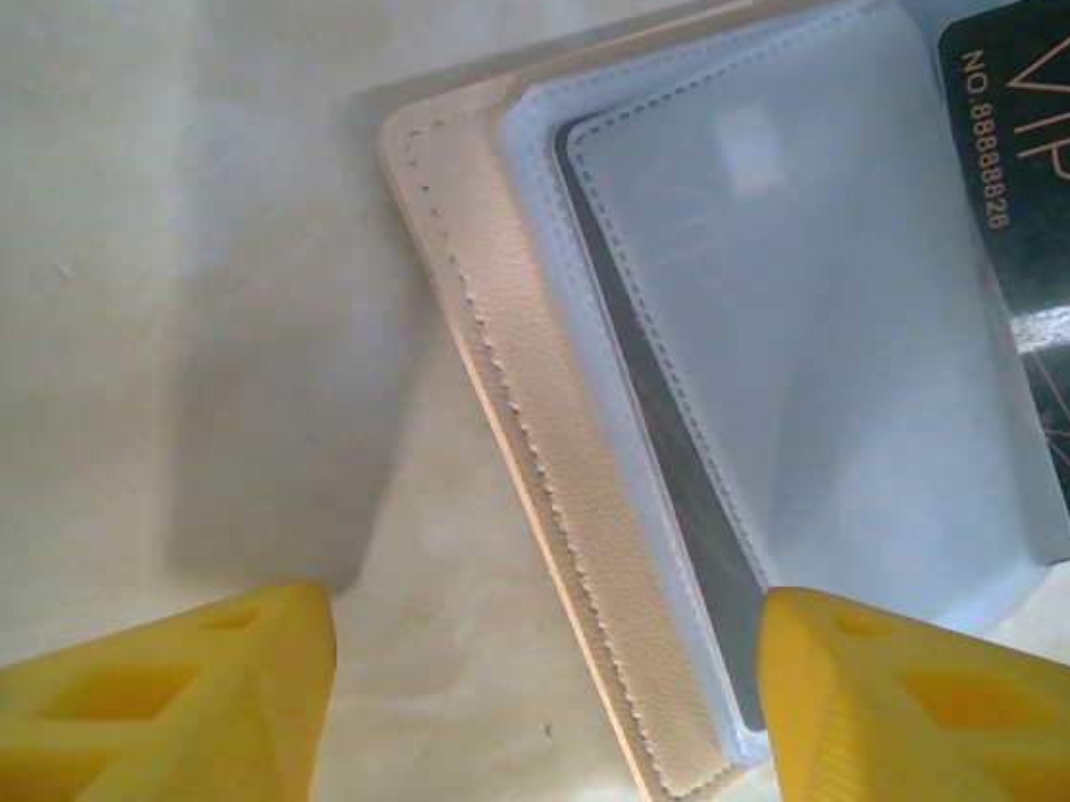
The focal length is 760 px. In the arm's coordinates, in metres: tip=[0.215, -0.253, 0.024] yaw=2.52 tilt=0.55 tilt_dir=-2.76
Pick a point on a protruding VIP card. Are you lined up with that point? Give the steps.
Protruding VIP card: pixel (1055, 75)
Where the gripper would land: (518, 593)
Gap right in the image ≈ 0.068 m
Gap up in the image ≈ 0.071 m
Image right, in the arm's axes = (cos(yaw), sin(yaw)) = (cos(2.52), sin(2.52)) = (-0.813, 0.582)
Image up, in the arm's axes = (-sin(yaw), cos(yaw)) = (-0.582, -0.813)
Move = gap right × image right + gap up × image up = 0.068 × (-0.813, 0.582) + 0.071 × (-0.582, -0.813) = (-0.097, -0.018) m
New position = tip + move = (0.215, -0.253) + (-0.097, -0.018) = (0.118, -0.271) m
Distance to move = √((-0.097)² + (-0.018)²) = 0.099 m
Lined up (within 0.02 m)? 0.099 ≥ 0.02, so no
